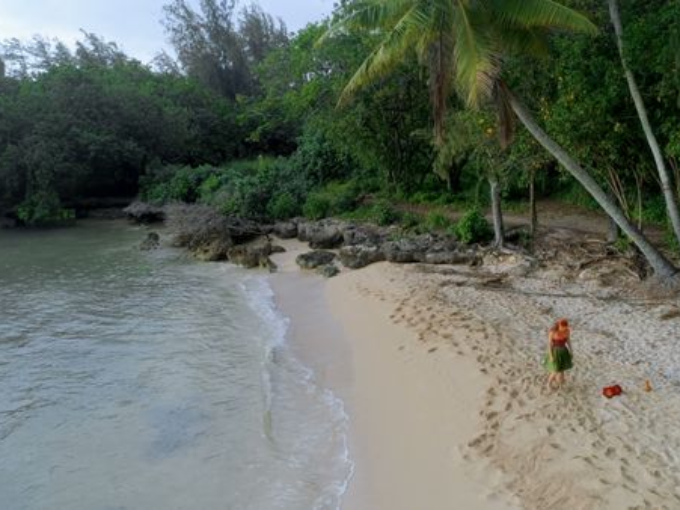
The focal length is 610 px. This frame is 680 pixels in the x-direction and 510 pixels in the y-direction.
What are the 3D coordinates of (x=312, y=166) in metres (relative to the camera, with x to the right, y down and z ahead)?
(-1.54, -5.11, 35.68)

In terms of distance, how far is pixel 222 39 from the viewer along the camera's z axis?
57587 millimetres

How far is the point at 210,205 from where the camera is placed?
33.1 m

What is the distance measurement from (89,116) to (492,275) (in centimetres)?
3383

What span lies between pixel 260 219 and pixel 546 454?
83.9 ft

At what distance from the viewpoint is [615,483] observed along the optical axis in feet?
23.0

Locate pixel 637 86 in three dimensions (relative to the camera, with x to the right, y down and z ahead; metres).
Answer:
(6.55, -3.71, 13.12)

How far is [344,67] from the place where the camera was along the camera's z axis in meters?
27.8

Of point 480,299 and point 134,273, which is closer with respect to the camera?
point 480,299

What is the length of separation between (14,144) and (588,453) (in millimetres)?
39822

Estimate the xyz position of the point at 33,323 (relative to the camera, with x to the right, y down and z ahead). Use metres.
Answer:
(-8.58, 1.93, 17.84)

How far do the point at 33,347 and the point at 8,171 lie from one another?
26.1m

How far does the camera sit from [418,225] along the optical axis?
24874mm

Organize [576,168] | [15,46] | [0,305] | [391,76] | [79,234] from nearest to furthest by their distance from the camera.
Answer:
[576,168], [0,305], [391,76], [79,234], [15,46]

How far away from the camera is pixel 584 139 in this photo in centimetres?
1467

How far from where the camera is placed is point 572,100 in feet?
46.6

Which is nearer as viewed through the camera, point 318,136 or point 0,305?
point 0,305

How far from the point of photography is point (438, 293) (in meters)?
15.5

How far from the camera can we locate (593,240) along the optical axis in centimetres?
1790

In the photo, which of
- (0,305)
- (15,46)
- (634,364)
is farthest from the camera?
(15,46)

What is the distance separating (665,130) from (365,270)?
9.44m

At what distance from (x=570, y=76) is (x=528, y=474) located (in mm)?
9795
